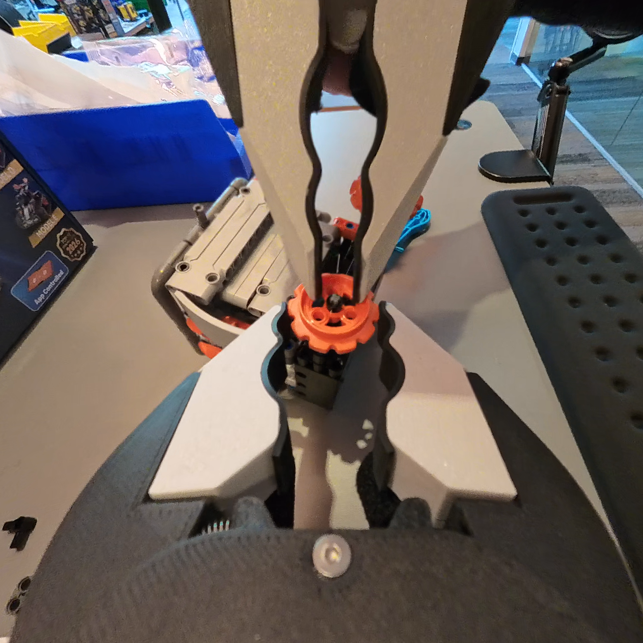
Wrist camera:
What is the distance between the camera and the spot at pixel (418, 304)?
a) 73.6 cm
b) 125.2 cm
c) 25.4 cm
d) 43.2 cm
c)
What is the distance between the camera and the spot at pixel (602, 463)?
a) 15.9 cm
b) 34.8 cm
a)
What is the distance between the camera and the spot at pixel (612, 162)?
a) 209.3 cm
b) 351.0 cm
a)
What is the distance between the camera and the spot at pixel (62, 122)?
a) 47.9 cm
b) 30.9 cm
b)
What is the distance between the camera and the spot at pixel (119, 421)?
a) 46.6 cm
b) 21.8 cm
b)
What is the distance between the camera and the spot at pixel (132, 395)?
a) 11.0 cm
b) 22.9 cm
b)
